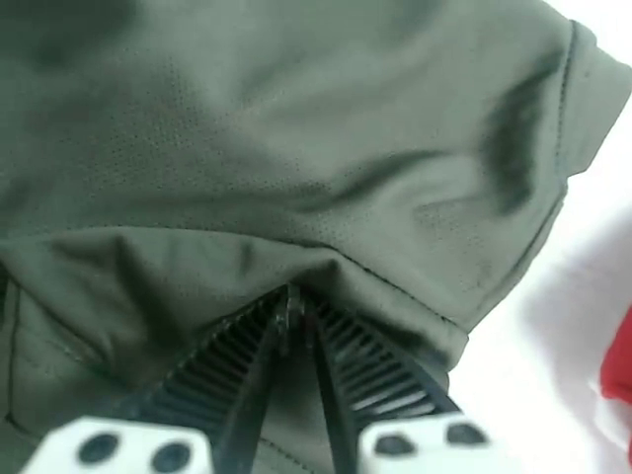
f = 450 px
Input: Let me know the depth of the spot at pixel 89,259. Give it in millimetres. Tell me briefly.
Output: About 127 mm from the camera.
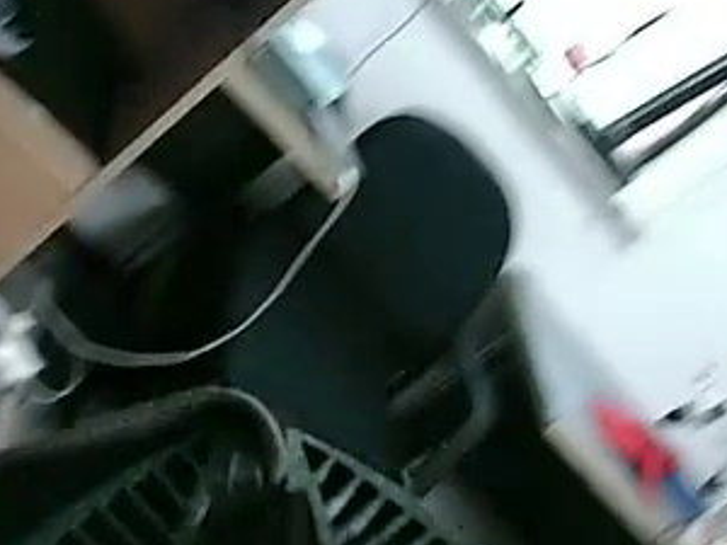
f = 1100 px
Input: Let me know the depth of the spot at pixel 684,231. Give it in millimetres. Tell me briefly.
Output: About 2477 mm from the camera.
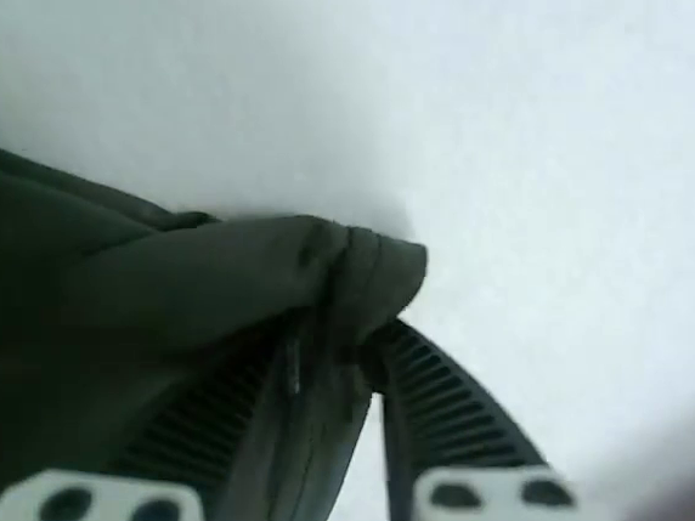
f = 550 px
Input: Let me know the depth of the spot at pixel 20,214. Give it in millimetres. Tell me briefly.
Output: About 120 mm from the camera.
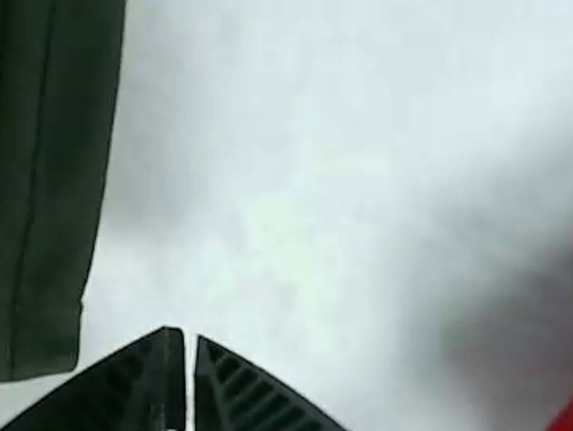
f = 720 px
Input: Let me know the depth of the spot at pixel 117,63. Give it in millimetres. Tell me briefly.
Output: About 132 mm from the camera.
